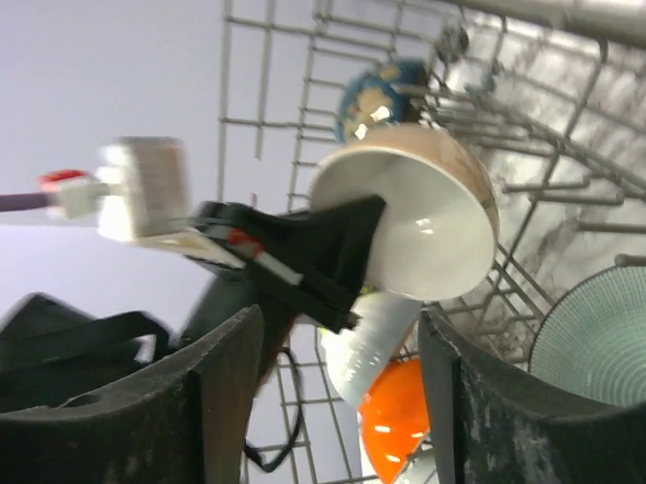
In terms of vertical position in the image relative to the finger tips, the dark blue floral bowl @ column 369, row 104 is further up.
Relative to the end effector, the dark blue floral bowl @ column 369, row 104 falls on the right.
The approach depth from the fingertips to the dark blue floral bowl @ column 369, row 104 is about 25.7 cm.
